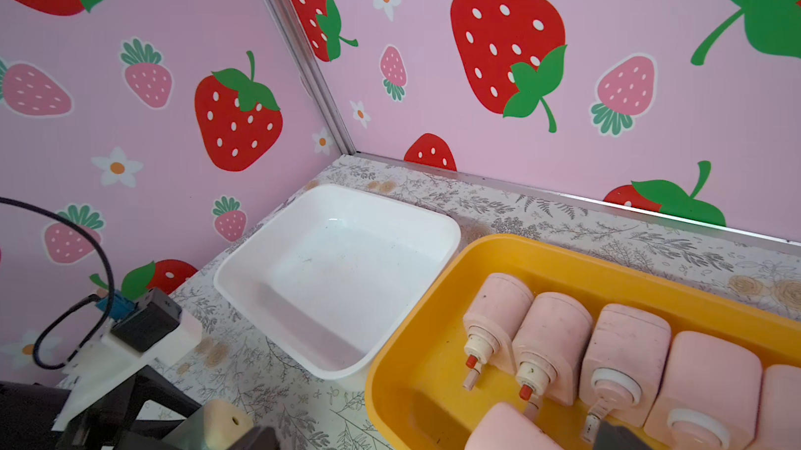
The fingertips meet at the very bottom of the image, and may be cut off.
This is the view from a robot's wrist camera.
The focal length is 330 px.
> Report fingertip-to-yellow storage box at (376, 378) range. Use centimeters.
Around 24.5 centimetres to the yellow storage box at (376, 378).
